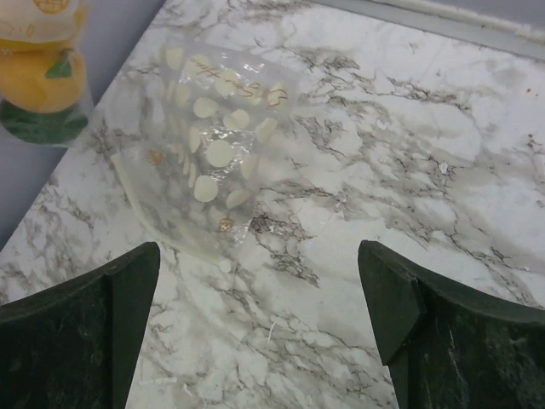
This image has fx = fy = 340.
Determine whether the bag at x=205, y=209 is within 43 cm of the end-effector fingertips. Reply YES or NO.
YES
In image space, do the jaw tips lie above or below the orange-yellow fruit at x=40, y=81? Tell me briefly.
In the frame, the jaw tips are below the orange-yellow fruit at x=40, y=81.
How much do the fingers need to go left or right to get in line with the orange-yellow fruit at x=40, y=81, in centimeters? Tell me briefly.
Looks like 21.4 cm left.
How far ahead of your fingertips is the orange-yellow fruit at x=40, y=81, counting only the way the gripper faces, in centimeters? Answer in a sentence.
That'd be 21.7 cm.
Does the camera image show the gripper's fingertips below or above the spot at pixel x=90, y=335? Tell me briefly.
In the camera image, the gripper's fingertips are above the spot at pixel x=90, y=335.
